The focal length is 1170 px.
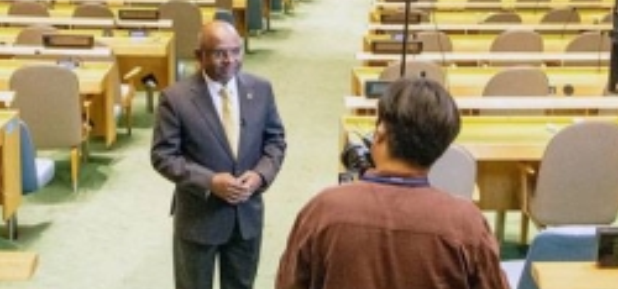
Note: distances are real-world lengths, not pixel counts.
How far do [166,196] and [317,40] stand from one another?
6.16 m

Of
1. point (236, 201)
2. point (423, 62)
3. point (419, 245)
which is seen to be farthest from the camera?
point (423, 62)

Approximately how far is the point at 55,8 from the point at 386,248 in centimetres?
853

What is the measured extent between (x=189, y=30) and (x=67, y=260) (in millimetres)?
4410

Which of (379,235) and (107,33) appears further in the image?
(107,33)

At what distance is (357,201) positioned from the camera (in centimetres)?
271

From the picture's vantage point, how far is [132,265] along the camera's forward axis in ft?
19.9

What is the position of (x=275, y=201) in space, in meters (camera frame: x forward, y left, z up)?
(7.23, 0.21, -0.35)

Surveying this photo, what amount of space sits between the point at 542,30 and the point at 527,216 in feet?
12.6

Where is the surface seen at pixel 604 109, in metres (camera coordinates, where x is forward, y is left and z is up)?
(6.77, -1.69, 0.20)

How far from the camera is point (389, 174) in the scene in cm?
273

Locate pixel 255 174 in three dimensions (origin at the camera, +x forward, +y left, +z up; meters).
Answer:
(4.34, 0.20, -0.11)

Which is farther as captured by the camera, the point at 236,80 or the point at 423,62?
the point at 423,62

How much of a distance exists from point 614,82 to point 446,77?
2548 millimetres

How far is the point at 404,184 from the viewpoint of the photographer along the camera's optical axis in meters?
2.71

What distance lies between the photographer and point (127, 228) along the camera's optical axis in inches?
261

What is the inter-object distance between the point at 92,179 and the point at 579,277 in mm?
4837

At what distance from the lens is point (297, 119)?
937cm

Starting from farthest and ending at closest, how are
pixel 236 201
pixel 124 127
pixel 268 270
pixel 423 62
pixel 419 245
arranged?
1. pixel 124 127
2. pixel 423 62
3. pixel 268 270
4. pixel 236 201
5. pixel 419 245

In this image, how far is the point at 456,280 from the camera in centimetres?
270

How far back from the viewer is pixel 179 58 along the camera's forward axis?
10.7m

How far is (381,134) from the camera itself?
2728 millimetres

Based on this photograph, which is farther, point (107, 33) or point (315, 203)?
point (107, 33)
